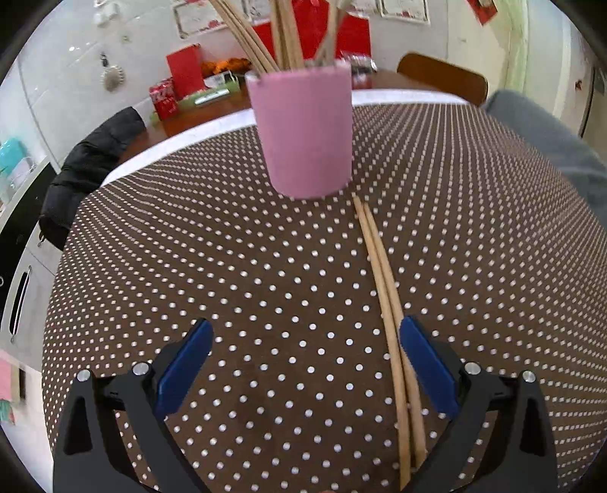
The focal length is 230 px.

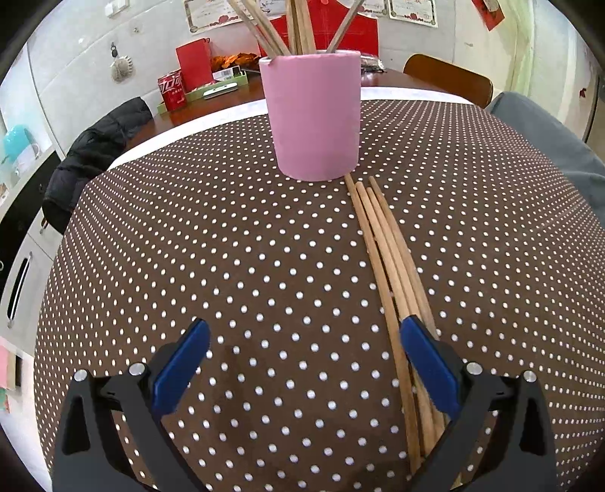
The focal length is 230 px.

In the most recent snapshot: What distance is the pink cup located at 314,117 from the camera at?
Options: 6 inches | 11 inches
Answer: 6 inches
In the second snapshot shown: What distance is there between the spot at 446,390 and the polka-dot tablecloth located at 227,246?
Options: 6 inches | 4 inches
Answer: 6 inches
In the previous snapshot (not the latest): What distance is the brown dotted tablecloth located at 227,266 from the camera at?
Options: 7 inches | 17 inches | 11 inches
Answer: 7 inches
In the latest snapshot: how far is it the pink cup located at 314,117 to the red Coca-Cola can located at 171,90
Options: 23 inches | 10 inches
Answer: 23 inches
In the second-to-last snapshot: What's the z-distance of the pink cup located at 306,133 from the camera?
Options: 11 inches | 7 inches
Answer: 7 inches
